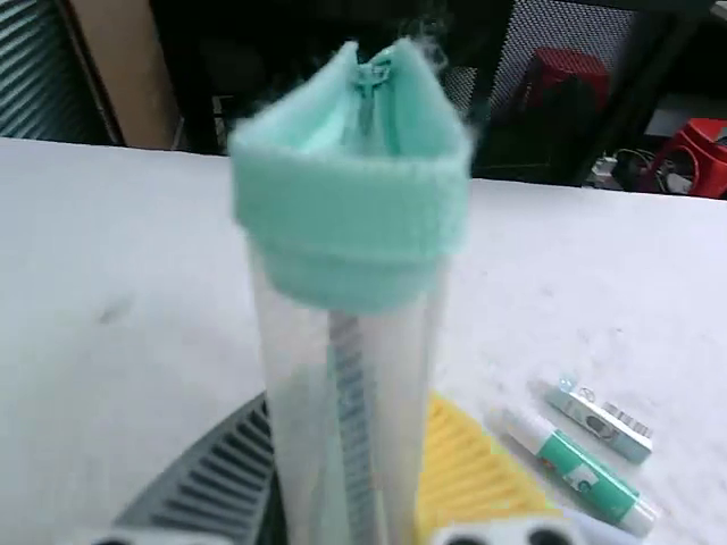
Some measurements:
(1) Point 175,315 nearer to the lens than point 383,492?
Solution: nope
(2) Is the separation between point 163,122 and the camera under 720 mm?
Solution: nope
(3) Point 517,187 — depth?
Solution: ~540 mm
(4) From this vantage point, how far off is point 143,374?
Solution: ~327 mm
